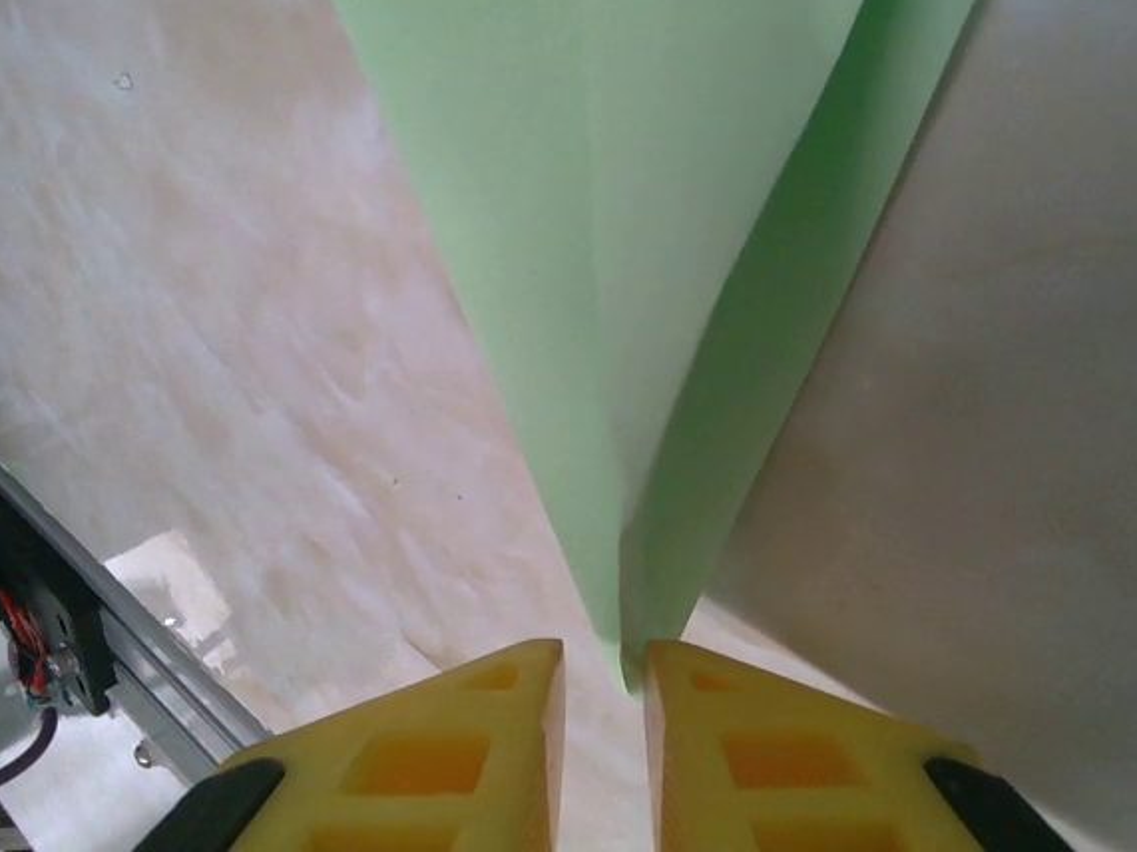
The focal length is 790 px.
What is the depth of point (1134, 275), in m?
0.06
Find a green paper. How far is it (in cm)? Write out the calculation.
Location: (793, 273)
Edges: (745, 248), (842, 294)
Apparent size = √((842 − 745)² + (294 − 248)²) = 107 px
Real size ≈ 1.1 cm
Depth = focal length × real size ÷ apparent size = 790 × 1.1 ÷ 107 = 8.1 cm
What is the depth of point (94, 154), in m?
0.17
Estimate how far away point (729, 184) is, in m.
0.08
